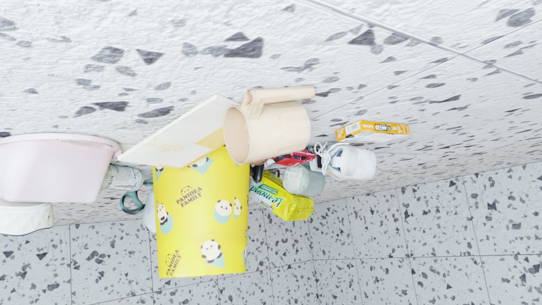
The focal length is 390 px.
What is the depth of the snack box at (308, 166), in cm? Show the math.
Opposite edges: (304, 163), (331, 180)
Real size ≈ 10.0 cm
Size in pixels = √((331 - 304)² + (180 - 163)²) = 32 px
Distance from the camera = focal length · real size / size in pixels = 390 · 10.0 / 32 = 121.9 cm
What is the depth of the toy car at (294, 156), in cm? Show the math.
Opposite edges: (275, 163), (314, 152)
Real size ≈ 9.4 cm
Size in pixels = √((314 - 275)² + (163 - 152)²) = 41 px
Distance from the camera = focal length · real size / size in pixels = 390 · 9.4 / 41 = 89.4 cm
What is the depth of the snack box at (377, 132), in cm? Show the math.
Opposite edges: (335, 130), (410, 132)
Real size ≈ 16.0 cm
Size in pixels = √((410 - 335)² + (132 - 130)²) = 75 px
Distance from the camera = focal length · real size / size in pixels = 390 · 16.0 / 75 = 83.2 cm
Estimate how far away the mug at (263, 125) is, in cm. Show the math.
Opposite edges: (223, 125), (310, 125)
Real size ≈ 12.5 cm
Size in pixels = 310 - 223 = 87 px
Distance from the camera = focal length · real size / size in pixels = 390 · 12.5 / 87 = 56.0 cm
